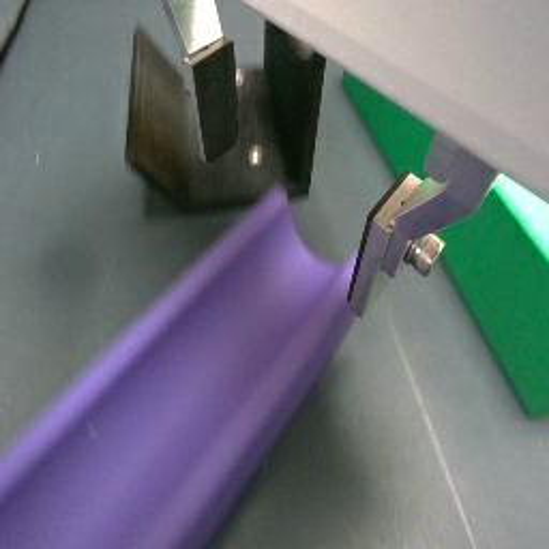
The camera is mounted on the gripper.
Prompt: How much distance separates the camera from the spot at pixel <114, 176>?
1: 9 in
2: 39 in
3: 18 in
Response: 1

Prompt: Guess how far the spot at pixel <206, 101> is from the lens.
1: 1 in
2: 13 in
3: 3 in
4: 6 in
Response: 4

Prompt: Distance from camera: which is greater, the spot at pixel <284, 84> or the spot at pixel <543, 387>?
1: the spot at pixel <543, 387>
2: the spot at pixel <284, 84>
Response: 2

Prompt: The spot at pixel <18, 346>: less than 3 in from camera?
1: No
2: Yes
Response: 1

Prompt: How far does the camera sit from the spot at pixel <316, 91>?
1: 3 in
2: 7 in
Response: 2

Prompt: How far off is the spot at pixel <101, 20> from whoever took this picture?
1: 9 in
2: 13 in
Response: 2

